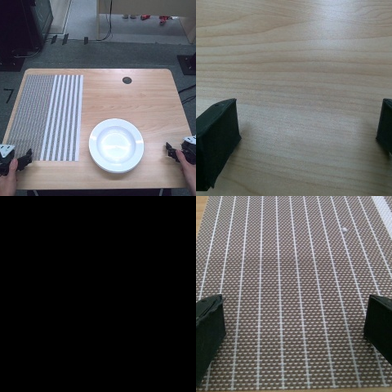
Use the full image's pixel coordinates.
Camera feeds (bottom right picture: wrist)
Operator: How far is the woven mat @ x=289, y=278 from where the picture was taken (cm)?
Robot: 12cm
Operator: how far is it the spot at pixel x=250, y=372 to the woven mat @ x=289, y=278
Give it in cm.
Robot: 6cm
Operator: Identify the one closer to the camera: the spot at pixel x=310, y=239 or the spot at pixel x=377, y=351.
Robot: the spot at pixel x=377, y=351
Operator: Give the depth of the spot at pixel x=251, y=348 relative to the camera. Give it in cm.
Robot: 9cm
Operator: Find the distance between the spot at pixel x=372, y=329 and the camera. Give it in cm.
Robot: 9cm
